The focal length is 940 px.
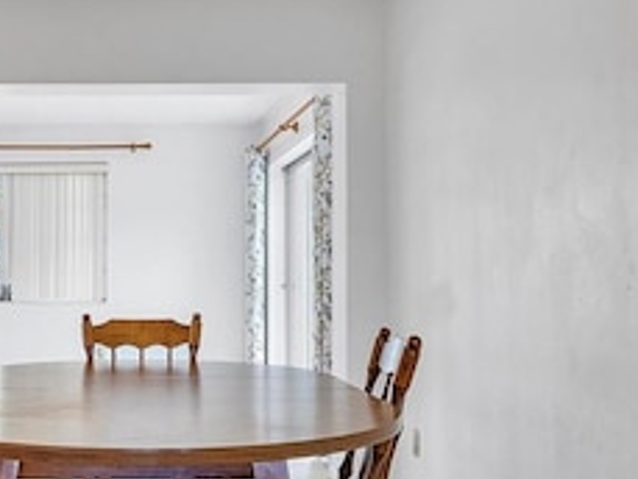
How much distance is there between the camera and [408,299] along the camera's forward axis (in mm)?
4332

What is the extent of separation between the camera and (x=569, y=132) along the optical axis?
2891 mm

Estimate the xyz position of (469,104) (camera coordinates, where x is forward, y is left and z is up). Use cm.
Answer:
(365, -52, 49)

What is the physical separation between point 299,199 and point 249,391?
14.5ft

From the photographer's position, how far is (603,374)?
2.67 meters

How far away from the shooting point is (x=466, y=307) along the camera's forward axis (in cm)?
364

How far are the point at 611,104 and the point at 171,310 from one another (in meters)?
5.68

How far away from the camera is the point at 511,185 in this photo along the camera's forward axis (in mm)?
3274

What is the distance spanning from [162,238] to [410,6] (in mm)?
4063

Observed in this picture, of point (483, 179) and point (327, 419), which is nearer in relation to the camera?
point (327, 419)

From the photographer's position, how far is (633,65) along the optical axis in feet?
8.41

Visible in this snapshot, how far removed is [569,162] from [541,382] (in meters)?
0.66

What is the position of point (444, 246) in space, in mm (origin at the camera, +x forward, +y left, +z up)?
(3901, -465, -31)

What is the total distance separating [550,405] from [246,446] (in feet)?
4.85

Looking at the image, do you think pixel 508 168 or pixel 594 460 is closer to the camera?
pixel 594 460

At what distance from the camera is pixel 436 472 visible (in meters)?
3.97

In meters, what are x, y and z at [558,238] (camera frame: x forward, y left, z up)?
(2.94, -0.66, 0.00)

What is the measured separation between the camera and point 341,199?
470cm

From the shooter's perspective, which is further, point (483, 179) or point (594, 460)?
point (483, 179)

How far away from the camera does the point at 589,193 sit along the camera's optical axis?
2776 millimetres

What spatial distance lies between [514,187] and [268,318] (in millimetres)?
4300

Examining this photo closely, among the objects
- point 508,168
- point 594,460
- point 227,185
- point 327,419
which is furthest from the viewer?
point 227,185

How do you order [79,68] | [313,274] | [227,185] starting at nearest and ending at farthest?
1. [79,68]
2. [313,274]
3. [227,185]
